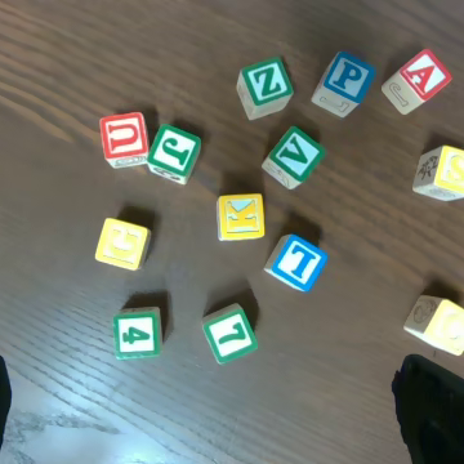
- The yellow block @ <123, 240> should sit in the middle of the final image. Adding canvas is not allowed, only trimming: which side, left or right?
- right
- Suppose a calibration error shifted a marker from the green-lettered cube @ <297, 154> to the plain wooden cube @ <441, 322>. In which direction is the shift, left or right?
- right
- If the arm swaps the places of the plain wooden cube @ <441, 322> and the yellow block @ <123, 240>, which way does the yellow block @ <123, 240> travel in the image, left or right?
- right
